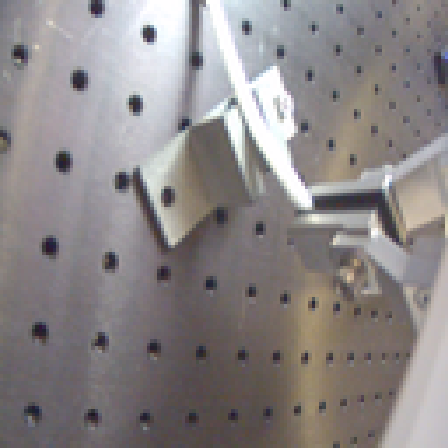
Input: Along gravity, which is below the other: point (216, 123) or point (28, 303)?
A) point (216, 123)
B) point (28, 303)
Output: B) point (28, 303)
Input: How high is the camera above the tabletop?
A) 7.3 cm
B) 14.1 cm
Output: B) 14.1 cm
